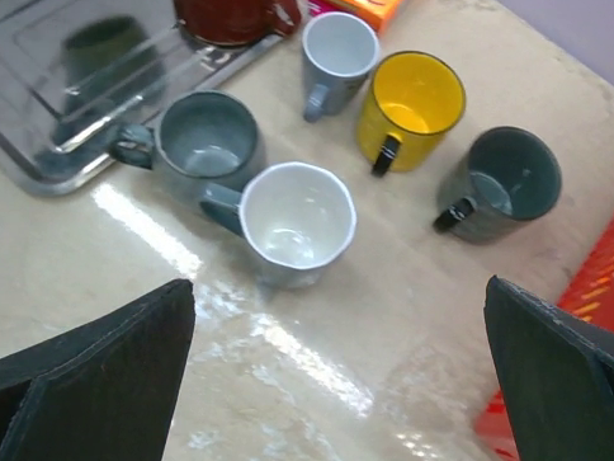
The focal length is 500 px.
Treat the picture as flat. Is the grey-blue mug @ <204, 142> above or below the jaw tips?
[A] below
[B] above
[B]
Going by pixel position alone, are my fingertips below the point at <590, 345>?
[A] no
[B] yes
[A]
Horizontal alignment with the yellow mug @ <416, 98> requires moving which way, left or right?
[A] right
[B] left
[A]
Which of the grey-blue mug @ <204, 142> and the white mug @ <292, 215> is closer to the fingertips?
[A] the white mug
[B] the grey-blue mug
[A]
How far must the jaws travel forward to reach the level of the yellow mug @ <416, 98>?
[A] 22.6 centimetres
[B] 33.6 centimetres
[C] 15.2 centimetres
[B]
